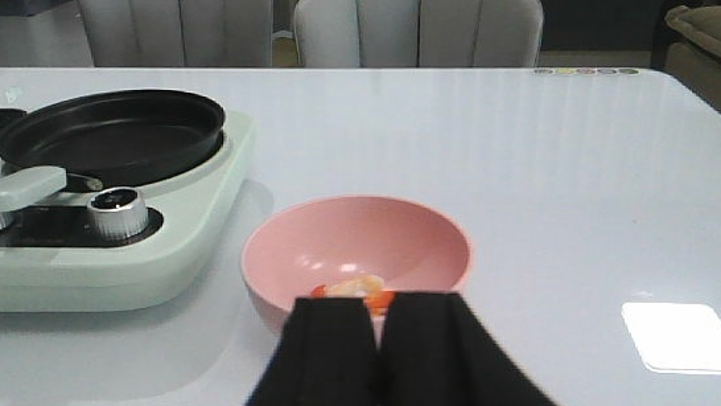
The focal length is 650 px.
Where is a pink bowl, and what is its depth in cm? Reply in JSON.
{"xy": [354, 247], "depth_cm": 42.3}
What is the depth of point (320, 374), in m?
0.087
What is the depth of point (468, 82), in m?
0.844
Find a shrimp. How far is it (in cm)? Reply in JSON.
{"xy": [358, 287], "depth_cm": 39.7}
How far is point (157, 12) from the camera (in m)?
1.745
